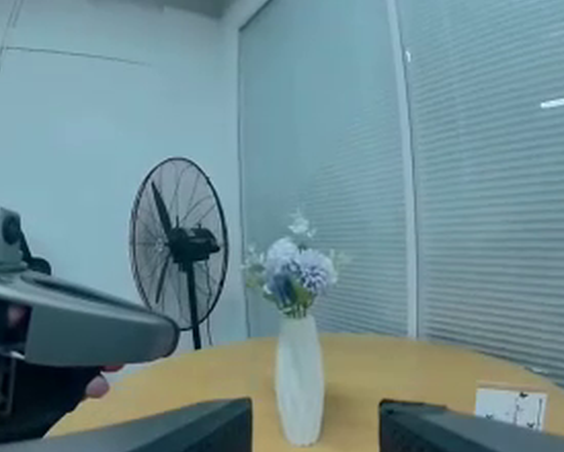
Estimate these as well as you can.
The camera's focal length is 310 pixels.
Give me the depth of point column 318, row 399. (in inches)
Approximately 16 in.
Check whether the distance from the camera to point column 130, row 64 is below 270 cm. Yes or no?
Yes.
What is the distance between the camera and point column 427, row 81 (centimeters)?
Approximately 85 cm.
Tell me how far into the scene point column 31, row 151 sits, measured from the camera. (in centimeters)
Approximately 142 cm.
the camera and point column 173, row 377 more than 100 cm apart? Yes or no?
No.
